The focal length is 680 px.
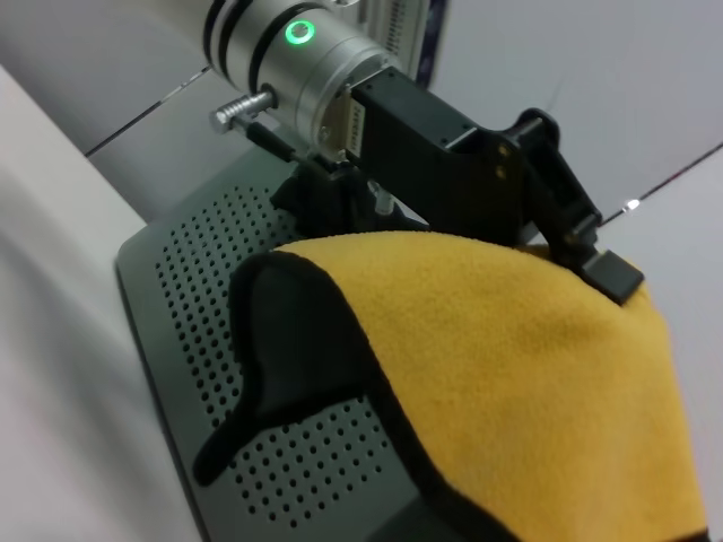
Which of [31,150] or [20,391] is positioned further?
[31,150]

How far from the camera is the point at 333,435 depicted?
42.9 centimetres

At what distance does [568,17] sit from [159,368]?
56.9cm

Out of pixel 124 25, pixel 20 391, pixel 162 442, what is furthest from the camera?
pixel 124 25

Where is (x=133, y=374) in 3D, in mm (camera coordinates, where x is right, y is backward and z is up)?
(-170, -497, -74)

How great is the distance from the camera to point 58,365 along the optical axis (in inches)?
16.25

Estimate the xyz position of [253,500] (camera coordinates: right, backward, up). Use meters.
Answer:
(-0.073, -0.434, -0.144)

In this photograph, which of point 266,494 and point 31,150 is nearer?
point 266,494

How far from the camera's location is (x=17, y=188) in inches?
20.36

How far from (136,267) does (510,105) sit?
45.4 cm

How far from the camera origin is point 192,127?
72.3cm

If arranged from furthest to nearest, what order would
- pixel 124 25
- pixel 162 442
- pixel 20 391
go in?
pixel 124 25 > pixel 162 442 > pixel 20 391

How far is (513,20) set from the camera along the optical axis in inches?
29.42

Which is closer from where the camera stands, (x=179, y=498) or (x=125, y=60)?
(x=179, y=498)

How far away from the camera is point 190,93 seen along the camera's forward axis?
0.708 metres

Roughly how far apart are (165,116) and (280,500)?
1.458ft

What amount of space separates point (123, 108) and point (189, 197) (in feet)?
0.624

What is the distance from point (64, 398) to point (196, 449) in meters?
0.101

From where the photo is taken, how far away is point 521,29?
752 mm

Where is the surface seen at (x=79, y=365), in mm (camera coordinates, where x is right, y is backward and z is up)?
(-183, -436, -59)

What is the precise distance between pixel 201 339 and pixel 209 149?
0.990ft

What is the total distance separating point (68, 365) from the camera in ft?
1.391

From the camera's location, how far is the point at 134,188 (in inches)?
28.91
